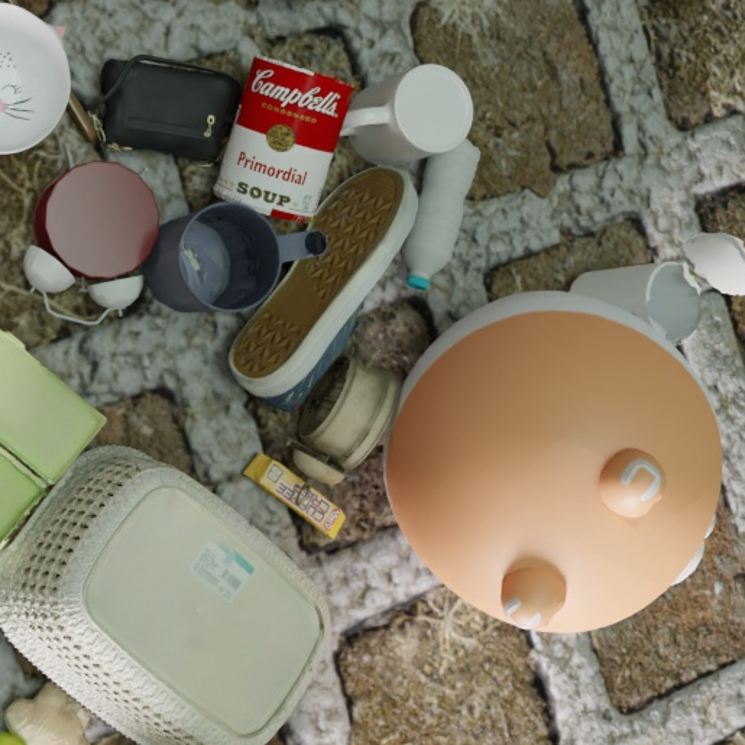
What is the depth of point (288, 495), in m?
1.097
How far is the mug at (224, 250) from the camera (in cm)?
105.5
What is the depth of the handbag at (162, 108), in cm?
107.2
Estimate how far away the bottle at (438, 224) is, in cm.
115.9
